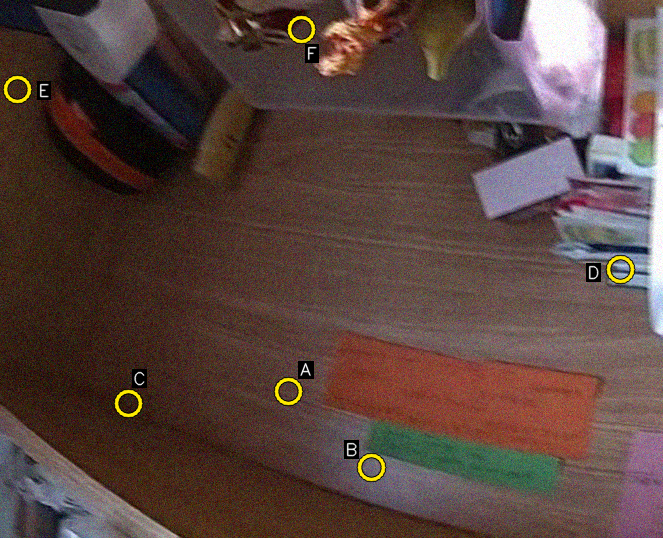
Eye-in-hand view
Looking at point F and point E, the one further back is point E.
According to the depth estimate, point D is 0.311 metres from the camera.
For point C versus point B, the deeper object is point C.
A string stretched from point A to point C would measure 0.203 metres.
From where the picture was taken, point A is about 0.468 metres away.
